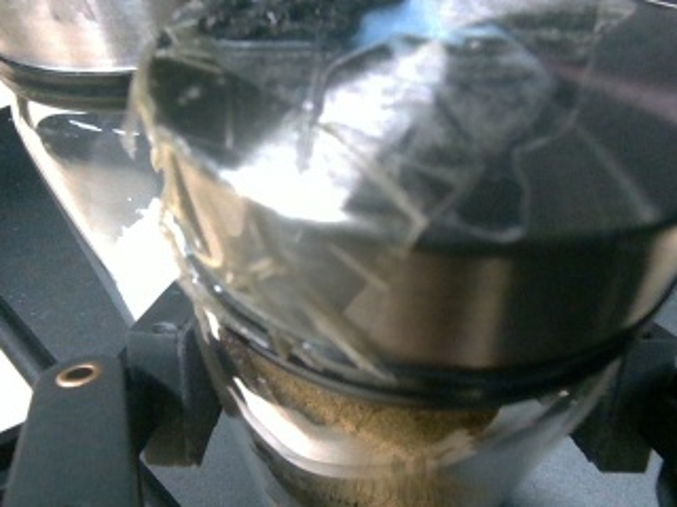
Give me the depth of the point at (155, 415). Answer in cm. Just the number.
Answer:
7.4
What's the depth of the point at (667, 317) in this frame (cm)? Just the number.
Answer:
18.4
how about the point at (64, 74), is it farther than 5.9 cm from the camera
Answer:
yes
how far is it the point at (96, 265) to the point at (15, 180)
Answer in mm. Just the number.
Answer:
79
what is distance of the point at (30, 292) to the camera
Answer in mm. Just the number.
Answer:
179
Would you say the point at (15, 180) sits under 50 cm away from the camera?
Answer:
yes
